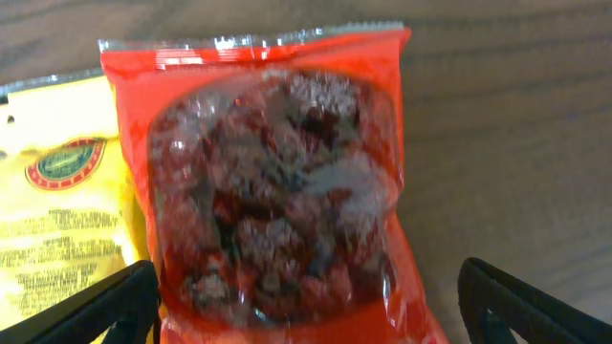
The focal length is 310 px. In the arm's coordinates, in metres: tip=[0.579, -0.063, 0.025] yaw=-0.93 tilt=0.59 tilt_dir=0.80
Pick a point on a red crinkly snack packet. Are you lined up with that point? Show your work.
Red crinkly snack packet: at (277, 191)
Going straight down, the gripper lands at: (302, 284)
Gap right in the image ≈ -0.008 m
Gap up in the image ≈ 0.028 m
Image right, in the arm's axes = (cos(yaw), sin(yaw)) = (cos(-0.93), sin(-0.93)) = (0.598, -0.802)
Image up, in the arm's axes = (-sin(yaw), cos(yaw)) = (0.802, 0.598)
Move = gap right × image right + gap up × image up = -0.008 × (0.598, -0.802) + 0.028 × (0.802, 0.598) = (0.018, 0.023) m
Goal = tip + move = (0.579, -0.063) + (0.018, 0.023) = (0.597, -0.040) m
Length of the move = √(0.018² + 0.023²) = 0.029 m
Lined up (within 0.02 m)? 0.029 ≥ 0.02, so no
